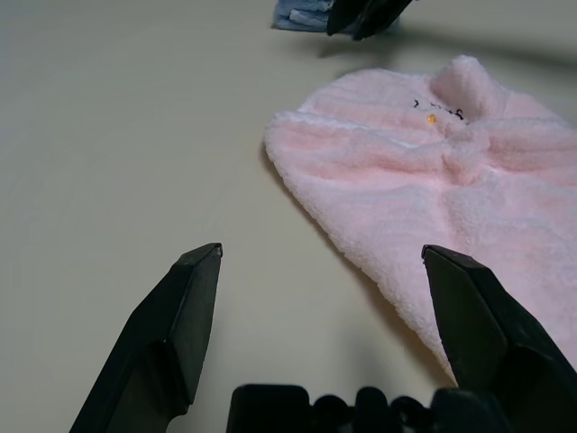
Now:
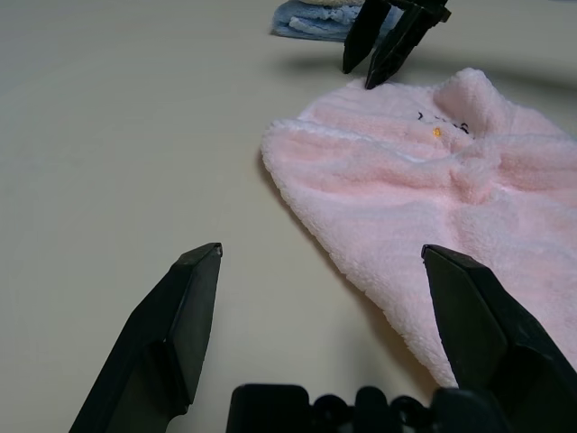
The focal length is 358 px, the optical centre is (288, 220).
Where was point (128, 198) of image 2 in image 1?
[144, 190]
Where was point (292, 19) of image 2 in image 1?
[292, 12]
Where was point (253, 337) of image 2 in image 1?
[261, 309]
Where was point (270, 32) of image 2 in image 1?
[270, 26]
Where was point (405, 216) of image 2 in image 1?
[399, 199]
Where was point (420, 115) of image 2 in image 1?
[416, 102]
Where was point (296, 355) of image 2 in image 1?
[299, 323]
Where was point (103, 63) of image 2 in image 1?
[113, 63]
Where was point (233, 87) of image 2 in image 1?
[237, 81]
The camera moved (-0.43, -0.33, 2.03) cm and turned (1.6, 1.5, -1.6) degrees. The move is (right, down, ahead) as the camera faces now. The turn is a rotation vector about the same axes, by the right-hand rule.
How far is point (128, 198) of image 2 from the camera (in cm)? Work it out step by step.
Match in image 1: (144, 190)
Lens distortion: small
With the camera's turn undone = (144, 190) rotated by (-1.6, -1.5, 1.6) degrees = (134, 196)
Shift in x = 134 - 128 = 6 px, too small to triangulate
Estimated depth ≈ 24.0 cm
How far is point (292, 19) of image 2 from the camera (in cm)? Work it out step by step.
Match in image 1: (292, 12)
Lens distortion: small
With the camera's turn undone = (292, 12) rotated by (-1.6, -1.5, 1.6) degrees = (288, 25)
Shift in y = 25 - 19 = 6 px, too small to triangulate
Estimated depth ≈ 46.0 cm
